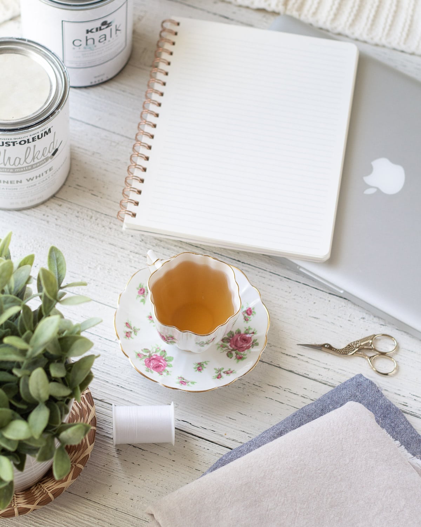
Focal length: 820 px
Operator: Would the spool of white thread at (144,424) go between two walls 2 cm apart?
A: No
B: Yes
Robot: A
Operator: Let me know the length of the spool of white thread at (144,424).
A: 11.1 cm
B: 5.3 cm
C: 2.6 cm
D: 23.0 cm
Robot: B
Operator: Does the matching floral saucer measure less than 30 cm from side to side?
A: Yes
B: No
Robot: A
